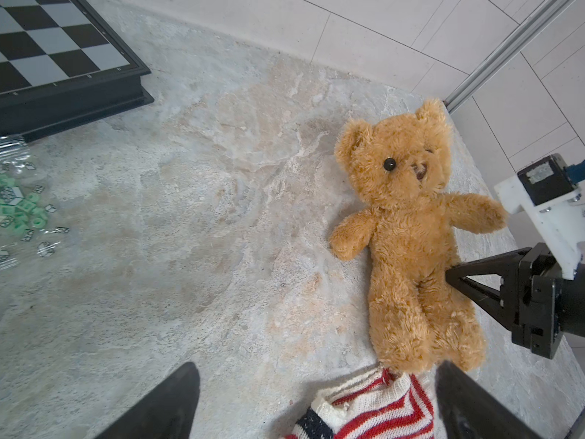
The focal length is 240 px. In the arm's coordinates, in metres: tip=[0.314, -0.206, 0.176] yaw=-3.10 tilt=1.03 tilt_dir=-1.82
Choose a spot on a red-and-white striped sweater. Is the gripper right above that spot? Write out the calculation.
Red-and-white striped sweater: pixel (376, 406)
Where the gripper would land: (233, 377)
Gap right in the picture ≈ 0.155 m
Gap up in the picture ≈ -0.027 m
Picture right, in the arm's axes = (cos(yaw), sin(yaw)) = (cos(-3.10), sin(-3.10)) = (-0.999, -0.042)
Picture up, in the arm's axes = (-sin(yaw), cos(yaw)) = (0.042, -0.999)
Move = gap right * picture right + gap up * picture up = 0.155 * (-0.999, -0.042) + (-0.027) * (0.042, -0.999) = (-0.156, 0.020) m
New position = tip + move = (0.314, -0.206) + (-0.156, 0.020) = (0.158, -0.186) m
Length of the move = sqrt((-0.156)^2 + 0.020^2) = 0.157 m
Lined up (within 0.02 m)? 0.157 >= 0.02, so no
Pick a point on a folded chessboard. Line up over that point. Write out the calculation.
Folded chessboard: pixel (53, 49)
Where the gripper would land: (233, 377)
Gap right in the picture ≈ -0.210 m
Gap up in the picture ≈ 0.253 m
Picture right, in the arm's axes = (cos(yaw), sin(yaw)) = (cos(-3.10), sin(-3.10)) = (-0.999, -0.042)
Picture up, in the arm's axes = (-sin(yaw), cos(yaw)) = (0.042, -0.999)
Move = gap right * picture right + gap up * picture up = -0.210 * (-0.999, -0.042) + 0.253 * (0.042, -0.999) = (0.220, -0.244) m
New position = tip + move = (0.314, -0.206) + (0.220, -0.244) = (0.534, -0.450) m
Length of the move = sqrt(0.220^2 + (-0.244)^2) = 0.329 m
Lined up already (within 0.02 m)? 0.329 >= 0.02, so no
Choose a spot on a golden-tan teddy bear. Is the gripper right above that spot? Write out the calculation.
Golden-tan teddy bear: pixel (407, 235)
Where the gripper would land: (233, 377)
Gap right in the picture ≈ 0.177 m
Gap up in the picture ≈ 0.144 m
Picture right, in the arm's axes = (cos(yaw), sin(yaw)) = (cos(-3.10), sin(-3.10)) = (-0.999, -0.042)
Picture up, in the arm's axes = (-sin(yaw), cos(yaw)) = (0.042, -0.999)
Move = gap right * picture right + gap up * picture up = 0.177 * (-0.999, -0.042) + 0.144 * (0.042, -0.999) = (-0.171, -0.151) m
New position = tip + move = (0.314, -0.206) + (-0.171, -0.151) = (0.143, -0.357) m
Length of the move = sqrt((-0.171)^2 + (-0.151)^2) = 0.228 m
Lined up (within 0.02 m)? 0.228 >= 0.02, so no
